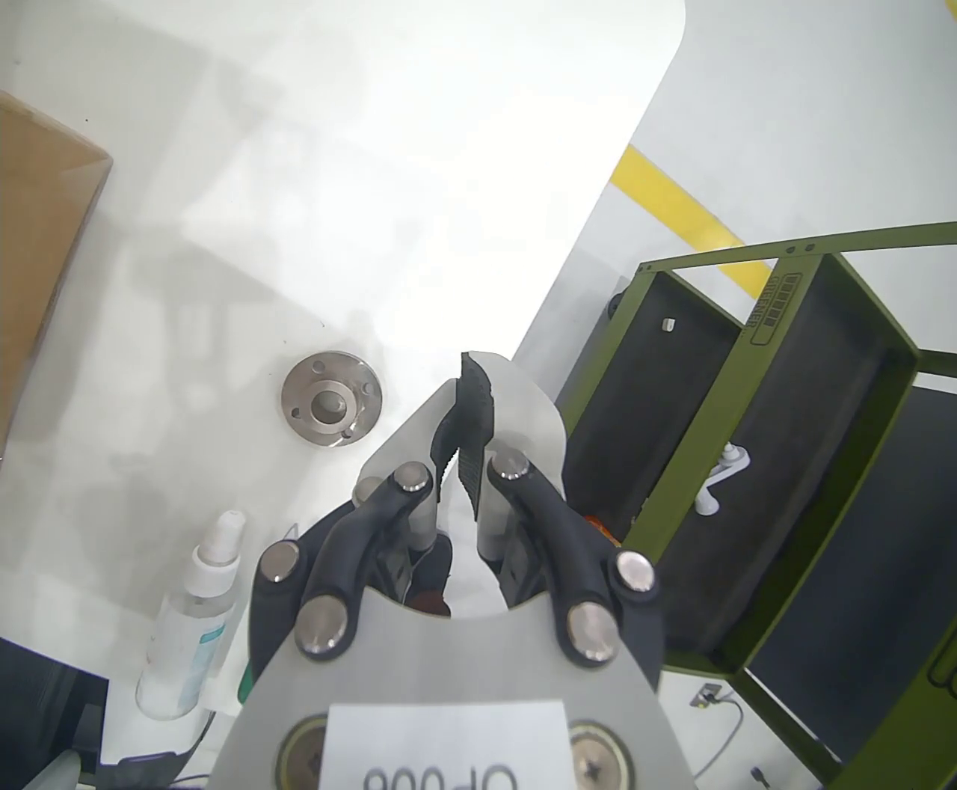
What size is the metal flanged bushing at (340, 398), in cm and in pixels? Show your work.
True size ~ 5.5 cm
Endpoints: (281, 398), (381, 398)
Size in pixels = 381 - 281 = 100 px
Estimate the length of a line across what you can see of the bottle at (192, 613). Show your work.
True size ~ 3.6 cm
Endpoints: (162, 602), (225, 625)
Size in pixels = sqrt((225 - 162)**2 + (625 - 602)**2) = 67 px
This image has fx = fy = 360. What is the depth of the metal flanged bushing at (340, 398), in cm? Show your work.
Distance from the camera = focal length * true size / size in pixels = 360 * 5.5 / 100 = 19.8 cm
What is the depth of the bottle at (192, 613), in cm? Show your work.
Distance from the camera = focal length * true size / size in pixels = 360 * 3.6 / 67 = 19.3 cm
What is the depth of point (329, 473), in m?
0.22
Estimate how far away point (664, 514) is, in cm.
48.9
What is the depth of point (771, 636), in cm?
58.1
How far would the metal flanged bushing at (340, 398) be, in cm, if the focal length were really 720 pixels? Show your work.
Distance from the camera = focal length * true size / size in pixels = 720 * 5.5 / 100 = 39.6 cm
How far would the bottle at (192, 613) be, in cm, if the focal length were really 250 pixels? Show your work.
Distance from the camera = focal length * true size / size in pixels = 250 * 3.6 / 67 = 13.4 cm
